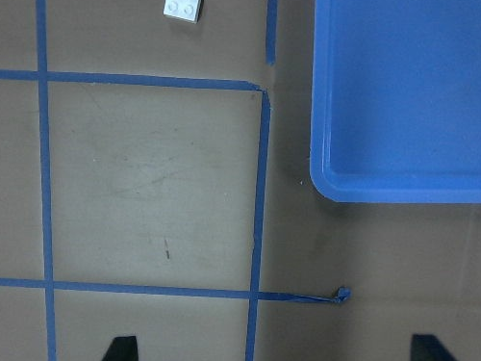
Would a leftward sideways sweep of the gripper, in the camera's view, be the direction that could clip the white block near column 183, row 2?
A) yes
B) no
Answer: A
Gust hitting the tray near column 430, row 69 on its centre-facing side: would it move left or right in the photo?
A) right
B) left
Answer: A
